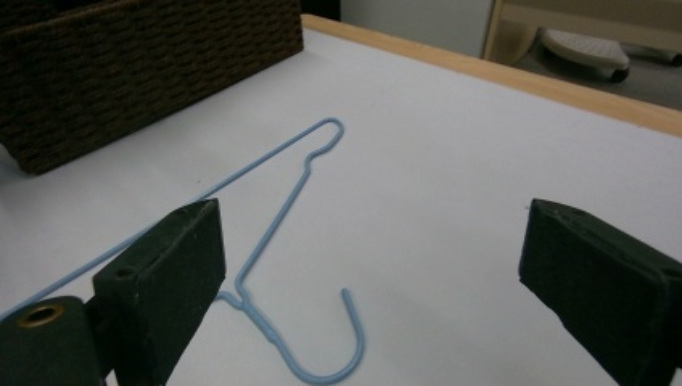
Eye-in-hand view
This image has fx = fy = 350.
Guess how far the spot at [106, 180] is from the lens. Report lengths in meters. About 0.336 m.
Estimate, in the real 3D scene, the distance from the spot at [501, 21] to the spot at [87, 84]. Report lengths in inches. The distance is about 53.6 in.
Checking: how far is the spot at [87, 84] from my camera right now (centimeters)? Close to 33.8 cm.
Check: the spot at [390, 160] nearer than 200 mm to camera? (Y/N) N
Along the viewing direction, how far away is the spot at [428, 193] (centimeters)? The spot at [428, 193] sits about 29.6 cm away.
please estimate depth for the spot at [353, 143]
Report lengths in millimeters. I'd estimate 352 mm.
